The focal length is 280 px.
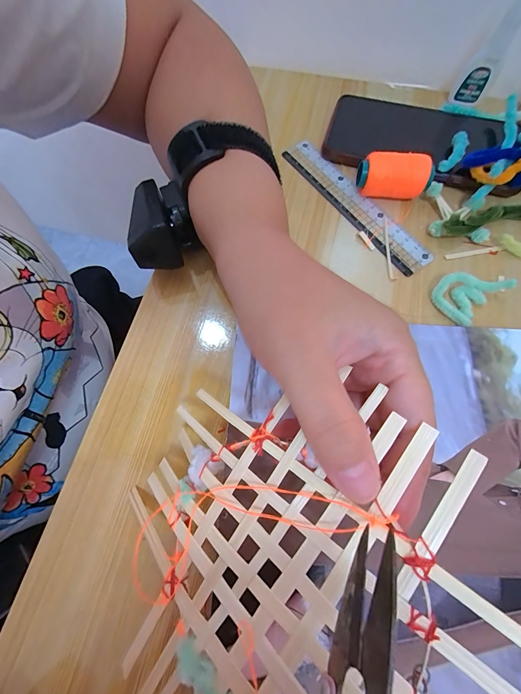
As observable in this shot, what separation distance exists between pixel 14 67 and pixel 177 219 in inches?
4.34

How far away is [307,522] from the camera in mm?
107

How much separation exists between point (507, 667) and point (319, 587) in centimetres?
12.4

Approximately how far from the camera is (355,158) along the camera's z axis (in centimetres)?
23.7

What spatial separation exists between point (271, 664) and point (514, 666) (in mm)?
130

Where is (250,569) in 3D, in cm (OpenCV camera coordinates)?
(-0.4, 8.9, 11.1)

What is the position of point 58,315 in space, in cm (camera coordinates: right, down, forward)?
(-14.5, -2.2, 20.0)

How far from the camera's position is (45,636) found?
0.145m

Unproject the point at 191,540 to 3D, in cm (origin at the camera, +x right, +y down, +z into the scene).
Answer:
(-3.1, 8.8, 12.6)

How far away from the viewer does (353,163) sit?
0.244 metres

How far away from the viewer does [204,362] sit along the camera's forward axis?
0.192 metres

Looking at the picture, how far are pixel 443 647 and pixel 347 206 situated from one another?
0.257m

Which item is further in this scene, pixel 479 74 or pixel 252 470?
pixel 479 74

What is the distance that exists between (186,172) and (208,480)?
6.65 inches

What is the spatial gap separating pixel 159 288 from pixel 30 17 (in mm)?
149

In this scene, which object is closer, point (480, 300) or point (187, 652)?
point (187, 652)

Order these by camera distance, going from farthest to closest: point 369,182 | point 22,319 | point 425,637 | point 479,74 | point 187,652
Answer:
point 479,74
point 369,182
point 22,319
point 187,652
point 425,637

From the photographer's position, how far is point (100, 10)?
162 millimetres

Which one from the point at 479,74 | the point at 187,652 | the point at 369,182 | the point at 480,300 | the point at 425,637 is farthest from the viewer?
the point at 479,74

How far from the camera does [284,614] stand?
0.330 feet

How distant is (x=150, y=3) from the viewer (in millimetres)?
179

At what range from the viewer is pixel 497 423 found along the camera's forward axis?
170mm

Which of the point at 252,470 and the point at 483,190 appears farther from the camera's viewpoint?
the point at 483,190
